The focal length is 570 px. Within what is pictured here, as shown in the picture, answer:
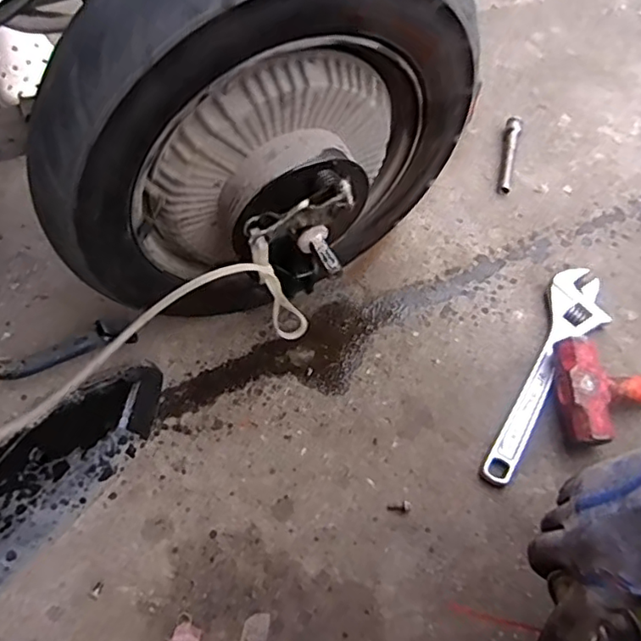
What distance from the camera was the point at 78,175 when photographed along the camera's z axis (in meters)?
0.37

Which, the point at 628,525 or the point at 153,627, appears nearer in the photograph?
the point at 628,525

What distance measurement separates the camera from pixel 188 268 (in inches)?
20.94

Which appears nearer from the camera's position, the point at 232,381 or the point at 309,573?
the point at 309,573

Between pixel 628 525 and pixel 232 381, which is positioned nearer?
pixel 628 525

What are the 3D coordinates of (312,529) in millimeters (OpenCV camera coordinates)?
(-10, 214, 568)

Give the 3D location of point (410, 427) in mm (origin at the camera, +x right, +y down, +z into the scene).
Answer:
(96, 120, 627)

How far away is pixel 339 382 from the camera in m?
0.65

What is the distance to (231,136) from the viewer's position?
0.42 metres

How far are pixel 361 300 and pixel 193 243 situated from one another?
266 mm

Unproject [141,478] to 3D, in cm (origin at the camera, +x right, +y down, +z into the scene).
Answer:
(-19.3, 17.1, 58.6)

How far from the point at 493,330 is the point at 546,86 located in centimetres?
42.7

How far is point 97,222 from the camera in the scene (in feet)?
1.35

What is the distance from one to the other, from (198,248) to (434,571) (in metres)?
0.38

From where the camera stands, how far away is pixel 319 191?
442 mm

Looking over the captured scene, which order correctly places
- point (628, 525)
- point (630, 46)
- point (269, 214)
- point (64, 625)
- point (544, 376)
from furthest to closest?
point (630, 46), point (544, 376), point (64, 625), point (269, 214), point (628, 525)

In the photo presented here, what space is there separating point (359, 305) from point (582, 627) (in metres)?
0.44

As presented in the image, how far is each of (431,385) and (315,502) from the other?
0.611 ft

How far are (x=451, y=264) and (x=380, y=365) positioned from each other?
170mm

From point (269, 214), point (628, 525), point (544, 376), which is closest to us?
point (628, 525)

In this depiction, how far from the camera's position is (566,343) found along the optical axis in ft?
2.06

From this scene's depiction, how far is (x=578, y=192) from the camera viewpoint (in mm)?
793

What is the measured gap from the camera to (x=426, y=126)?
0.52 m
